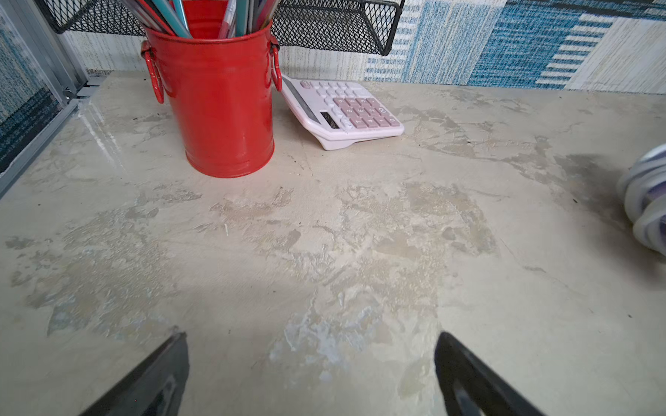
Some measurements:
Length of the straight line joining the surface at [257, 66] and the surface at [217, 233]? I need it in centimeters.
12.4
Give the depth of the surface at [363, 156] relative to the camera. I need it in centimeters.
27.6
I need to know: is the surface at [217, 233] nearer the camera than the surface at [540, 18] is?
Yes.
